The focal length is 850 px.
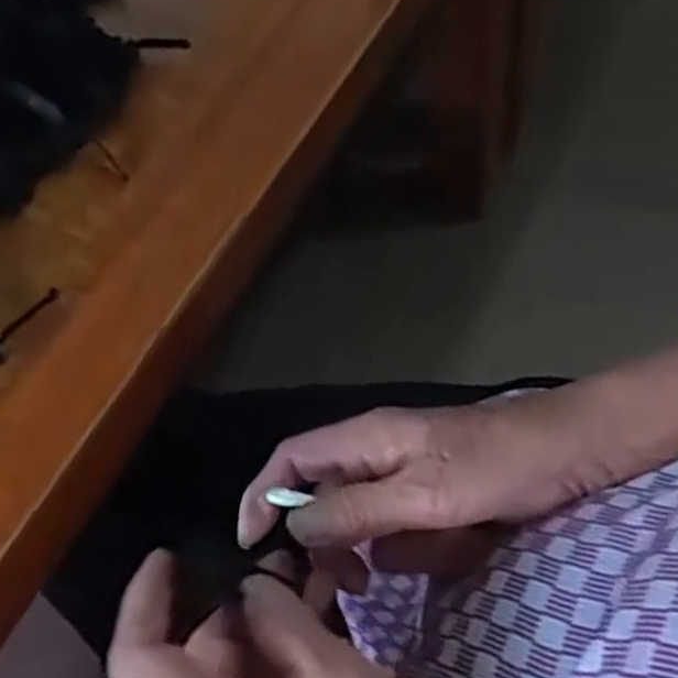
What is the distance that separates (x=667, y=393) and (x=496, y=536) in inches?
3.69

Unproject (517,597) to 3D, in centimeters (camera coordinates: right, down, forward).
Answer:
(6.8, 9.8, 32.9)

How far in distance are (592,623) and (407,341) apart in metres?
1.266

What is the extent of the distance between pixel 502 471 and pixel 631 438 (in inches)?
2.23

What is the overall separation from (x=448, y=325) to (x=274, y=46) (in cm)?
101.0

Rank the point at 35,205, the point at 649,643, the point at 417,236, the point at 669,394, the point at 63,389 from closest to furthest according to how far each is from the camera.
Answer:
the point at 649,643 → the point at 669,394 → the point at 63,389 → the point at 35,205 → the point at 417,236

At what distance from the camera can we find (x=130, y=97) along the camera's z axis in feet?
1.718

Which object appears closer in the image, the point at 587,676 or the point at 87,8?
the point at 587,676

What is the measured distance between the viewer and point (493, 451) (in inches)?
13.28

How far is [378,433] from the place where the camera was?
359mm

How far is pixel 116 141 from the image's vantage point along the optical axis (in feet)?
1.661

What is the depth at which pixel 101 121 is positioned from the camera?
51.1cm

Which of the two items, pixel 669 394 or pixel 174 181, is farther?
pixel 174 181

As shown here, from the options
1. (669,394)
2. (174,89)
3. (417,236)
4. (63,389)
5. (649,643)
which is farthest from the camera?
(417,236)

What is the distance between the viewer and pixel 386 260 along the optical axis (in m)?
1.462

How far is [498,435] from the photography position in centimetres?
33.9

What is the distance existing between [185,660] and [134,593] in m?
0.031

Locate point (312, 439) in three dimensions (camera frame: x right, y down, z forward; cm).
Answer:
(-1.1, 4.3, 37.1)

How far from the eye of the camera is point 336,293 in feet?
5.092

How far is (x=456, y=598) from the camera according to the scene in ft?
1.183

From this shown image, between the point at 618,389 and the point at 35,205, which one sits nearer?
the point at 618,389

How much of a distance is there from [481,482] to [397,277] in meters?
1.165

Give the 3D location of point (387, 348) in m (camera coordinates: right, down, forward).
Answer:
(0.093, 0.016, 1.601)
